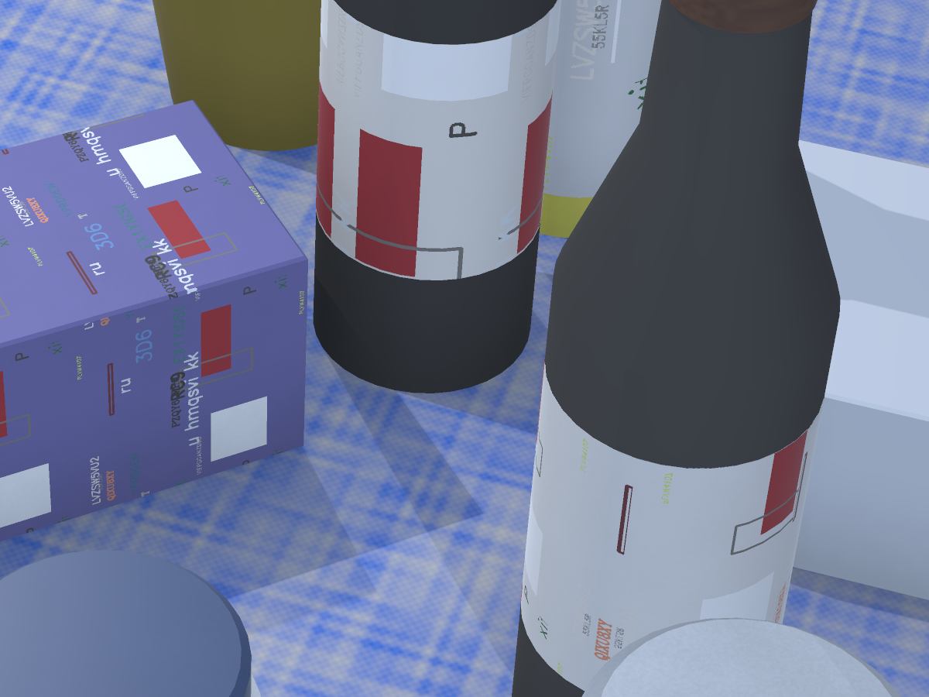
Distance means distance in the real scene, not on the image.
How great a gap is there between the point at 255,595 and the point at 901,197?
7.73 inches

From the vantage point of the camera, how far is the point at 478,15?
0.70 m

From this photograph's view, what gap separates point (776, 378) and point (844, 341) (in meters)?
0.13

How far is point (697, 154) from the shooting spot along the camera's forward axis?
566 millimetres

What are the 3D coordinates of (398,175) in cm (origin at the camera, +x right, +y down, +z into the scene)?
(-1.7, -4.3, 73.4)

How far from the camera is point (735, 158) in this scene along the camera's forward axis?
0.56 meters

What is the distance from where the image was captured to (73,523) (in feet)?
2.43

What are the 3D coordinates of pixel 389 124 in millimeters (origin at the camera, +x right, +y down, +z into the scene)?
(-19, -56, 725)

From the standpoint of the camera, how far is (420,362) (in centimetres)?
77.5

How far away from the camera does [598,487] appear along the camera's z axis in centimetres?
61.3

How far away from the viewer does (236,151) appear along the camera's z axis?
2.806 ft

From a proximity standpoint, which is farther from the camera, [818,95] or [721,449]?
[818,95]

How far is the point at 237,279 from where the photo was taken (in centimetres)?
71.4

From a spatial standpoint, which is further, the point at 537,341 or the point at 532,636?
the point at 537,341

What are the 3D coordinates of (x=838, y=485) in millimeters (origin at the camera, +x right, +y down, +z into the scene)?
(92, 34, 719)

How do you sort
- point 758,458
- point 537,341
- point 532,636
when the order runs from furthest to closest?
point 537,341 > point 532,636 > point 758,458

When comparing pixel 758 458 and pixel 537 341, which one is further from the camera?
pixel 537 341

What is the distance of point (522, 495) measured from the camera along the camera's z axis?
2.480 ft

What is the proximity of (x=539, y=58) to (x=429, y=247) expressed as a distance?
0.06 m

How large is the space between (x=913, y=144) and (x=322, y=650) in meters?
0.27

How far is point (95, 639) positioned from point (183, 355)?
153 millimetres

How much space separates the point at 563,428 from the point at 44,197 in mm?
181

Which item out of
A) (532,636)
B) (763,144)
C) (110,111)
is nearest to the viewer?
(763,144)
